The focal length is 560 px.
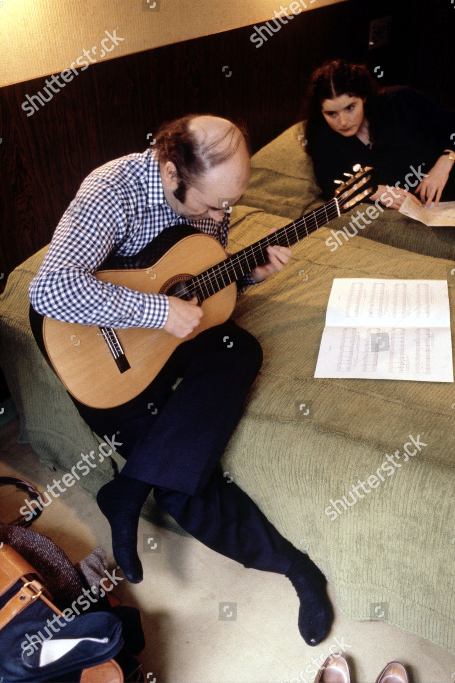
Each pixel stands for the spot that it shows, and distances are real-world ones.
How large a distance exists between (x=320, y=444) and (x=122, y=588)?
0.67 metres

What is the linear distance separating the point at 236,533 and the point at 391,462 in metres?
0.43

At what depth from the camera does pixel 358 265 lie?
1.76 m

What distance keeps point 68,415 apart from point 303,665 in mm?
894

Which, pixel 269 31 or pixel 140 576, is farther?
pixel 269 31

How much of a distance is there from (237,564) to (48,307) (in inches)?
32.6

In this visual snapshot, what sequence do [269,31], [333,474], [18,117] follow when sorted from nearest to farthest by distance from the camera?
[333,474], [18,117], [269,31]

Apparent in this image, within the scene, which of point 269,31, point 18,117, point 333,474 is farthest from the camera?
point 269,31

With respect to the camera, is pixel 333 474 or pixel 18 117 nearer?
pixel 333 474

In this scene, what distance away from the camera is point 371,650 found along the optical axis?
128 cm

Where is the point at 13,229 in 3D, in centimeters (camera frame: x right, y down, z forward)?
(-67, -35, 174)

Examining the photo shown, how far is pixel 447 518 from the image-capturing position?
1.09 metres

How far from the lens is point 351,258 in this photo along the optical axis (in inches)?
70.7

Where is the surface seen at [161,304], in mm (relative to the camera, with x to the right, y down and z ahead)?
(-154, -86, 1312)

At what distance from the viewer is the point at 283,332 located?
1547 mm

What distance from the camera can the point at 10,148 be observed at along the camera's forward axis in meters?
1.62

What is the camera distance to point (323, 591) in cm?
137

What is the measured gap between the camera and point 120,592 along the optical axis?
1439mm

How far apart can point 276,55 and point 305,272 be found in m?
1.15

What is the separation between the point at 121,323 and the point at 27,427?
71 centimetres

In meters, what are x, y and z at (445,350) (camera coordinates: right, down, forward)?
(0.53, 0.02, 1.36)

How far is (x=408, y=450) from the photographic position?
1.15m
